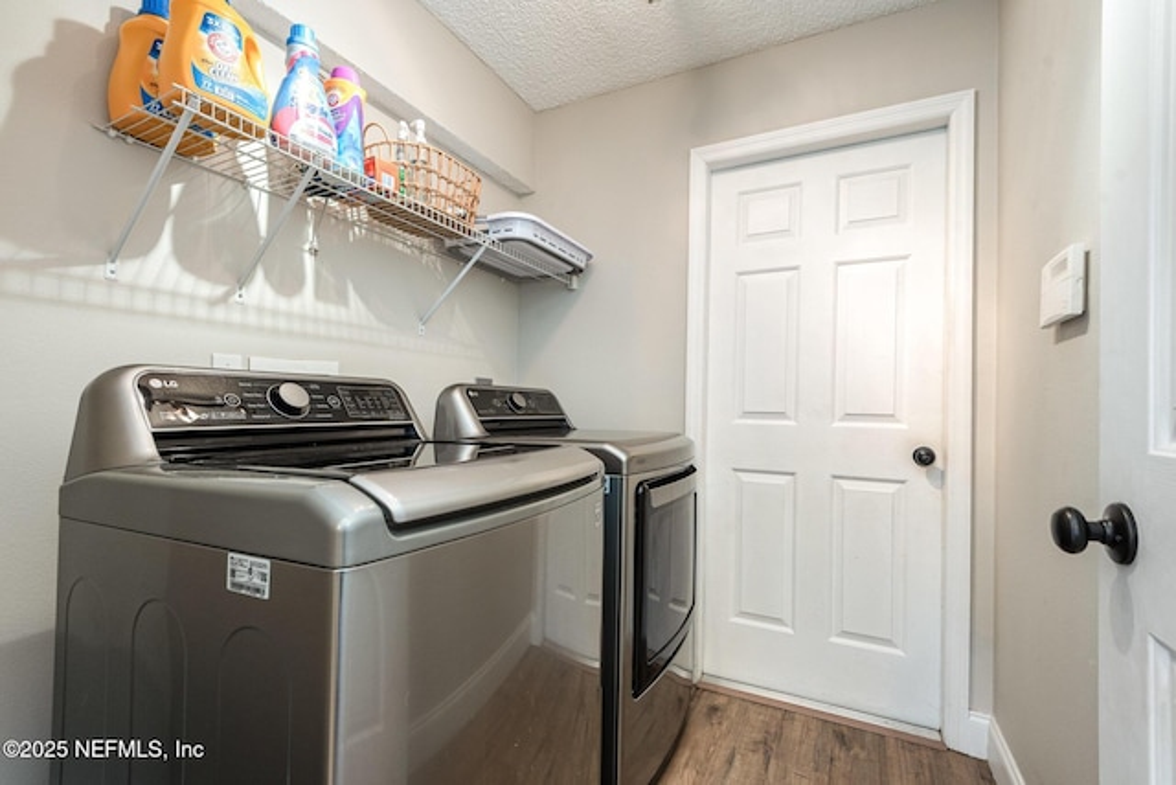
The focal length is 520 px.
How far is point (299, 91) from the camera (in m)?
1.131
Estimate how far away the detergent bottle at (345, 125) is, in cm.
128.6
